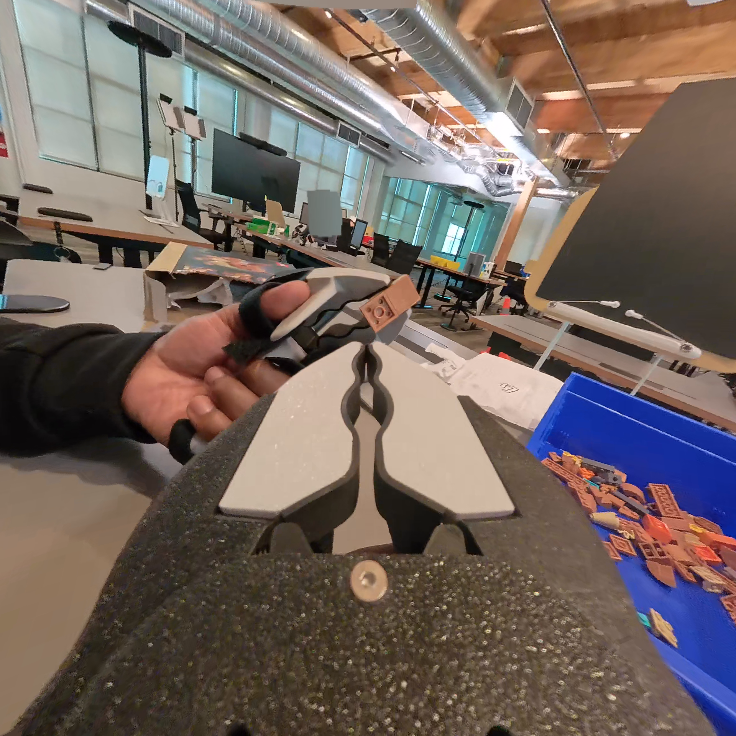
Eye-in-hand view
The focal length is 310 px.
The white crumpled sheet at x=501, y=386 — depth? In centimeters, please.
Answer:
Approximately 50.8 centimeters.
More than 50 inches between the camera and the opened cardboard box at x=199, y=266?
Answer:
no
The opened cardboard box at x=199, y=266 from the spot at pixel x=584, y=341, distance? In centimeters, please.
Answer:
It comes to 226.2 centimeters.
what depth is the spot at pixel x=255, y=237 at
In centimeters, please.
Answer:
About 378.9 centimeters.
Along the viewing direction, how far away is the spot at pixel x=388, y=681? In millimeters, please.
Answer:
Close to 40 millimeters.
